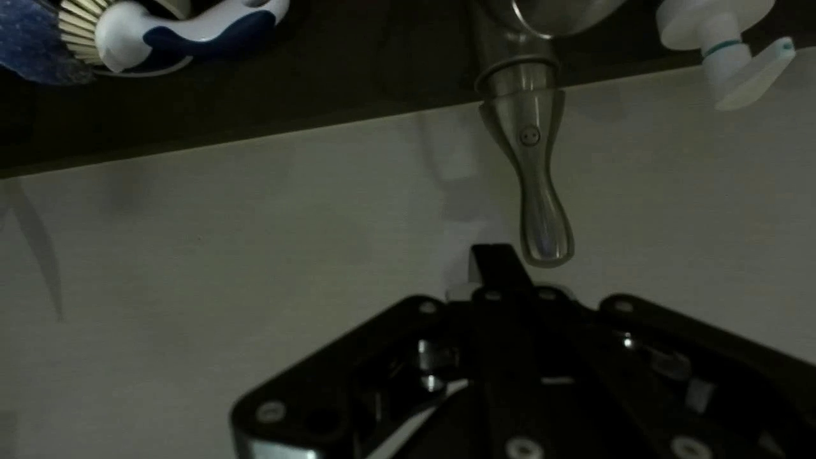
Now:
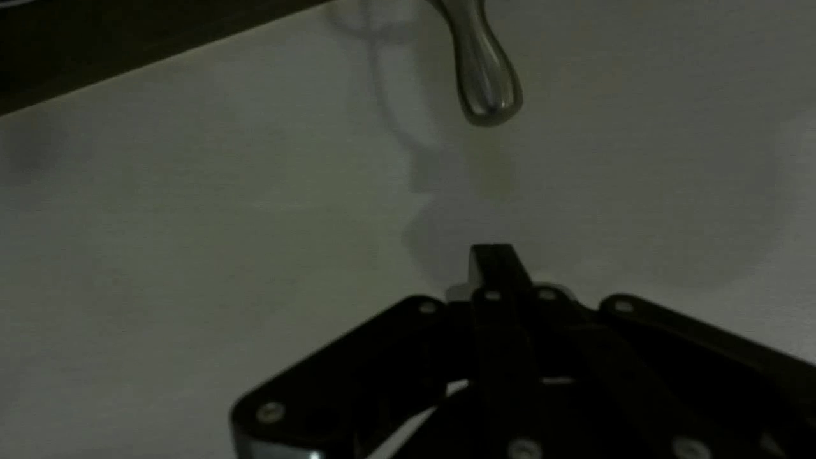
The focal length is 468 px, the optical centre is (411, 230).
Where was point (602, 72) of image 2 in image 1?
[638, 210]
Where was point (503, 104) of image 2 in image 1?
[558, 255]
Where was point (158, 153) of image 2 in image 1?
[235, 215]
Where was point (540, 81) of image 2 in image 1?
[582, 208]
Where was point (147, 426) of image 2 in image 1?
out of view
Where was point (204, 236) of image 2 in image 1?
[260, 294]
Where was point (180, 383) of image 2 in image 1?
[211, 425]
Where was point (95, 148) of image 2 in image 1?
[181, 201]
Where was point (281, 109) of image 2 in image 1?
[350, 195]
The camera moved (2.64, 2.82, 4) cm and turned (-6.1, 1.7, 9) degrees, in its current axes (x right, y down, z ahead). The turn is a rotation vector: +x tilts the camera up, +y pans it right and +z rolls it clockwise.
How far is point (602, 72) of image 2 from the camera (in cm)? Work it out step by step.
Same point in image 1: (638, 210)
Lens distortion: small
With the camera's turn undone = (638, 210) rotated by (6.1, -1.7, -9) degrees = (614, 126)
Shift in y = 126 − 72 = 54 px
Pixels from centre = 126 − 230 = -104 px
Depth = (focal length × move down − pixels from centre × move ahead) / shift = (468 × 2.82 − (-104) × 4) / 54 = (1319.76 − (-416)) / 54 = 1735.76 / 54 = 32.1 cm
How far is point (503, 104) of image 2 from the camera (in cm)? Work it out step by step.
Same point in image 1: (558, 255)
Lens distortion: small
With the camera's turn undone = (558, 255) rotated by (6.1, -1.7, -9) degrees = (541, 183)
Shift in y = 183 − 104 = 79 px
Pixels from centre = 183 − 230 = -47 px
Depth = (focal length × move down − pixels from centre × move ahead) / shift = (468 × 2.82 − (-47) × 4) / 79 = (1319.76 − (-188)) / 79 = 1507.76 / 79 = 19.1 cm
